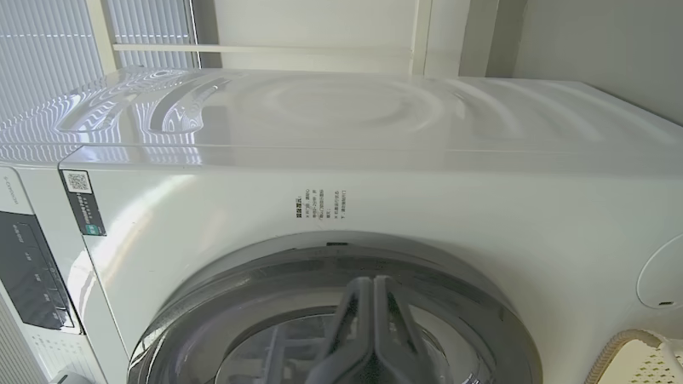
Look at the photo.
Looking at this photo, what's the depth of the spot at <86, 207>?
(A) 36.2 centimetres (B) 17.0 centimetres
A

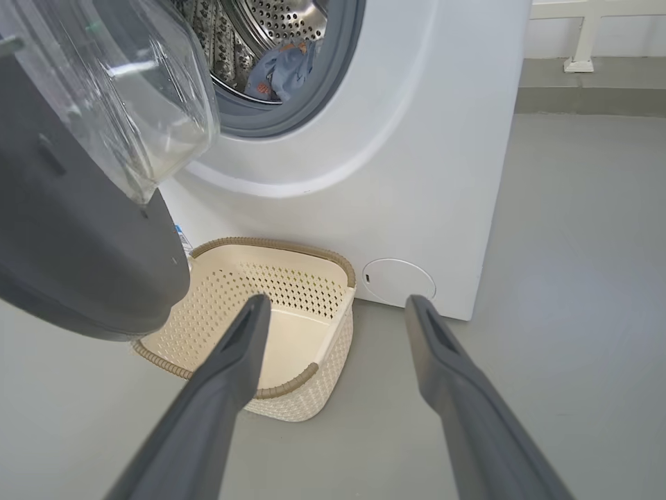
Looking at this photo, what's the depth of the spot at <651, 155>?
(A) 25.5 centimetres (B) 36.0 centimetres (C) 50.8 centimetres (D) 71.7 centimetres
D

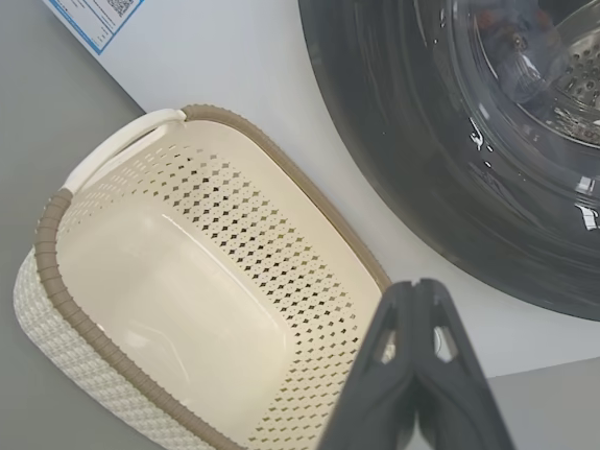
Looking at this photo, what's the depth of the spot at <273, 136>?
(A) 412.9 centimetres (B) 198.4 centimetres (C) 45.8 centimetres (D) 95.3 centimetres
C

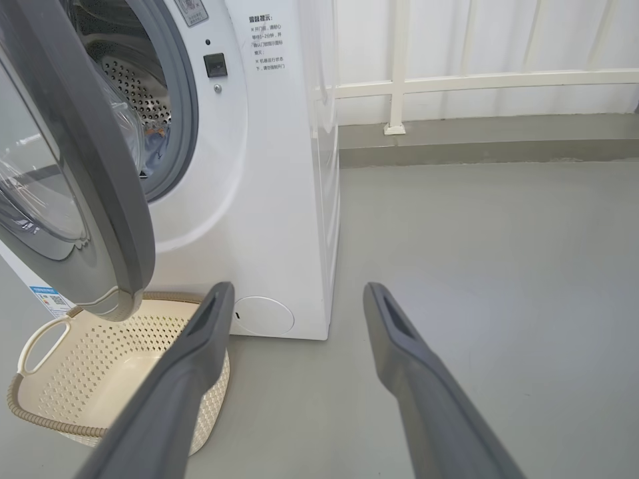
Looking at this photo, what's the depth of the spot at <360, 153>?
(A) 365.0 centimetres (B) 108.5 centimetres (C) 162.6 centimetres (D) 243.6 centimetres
B

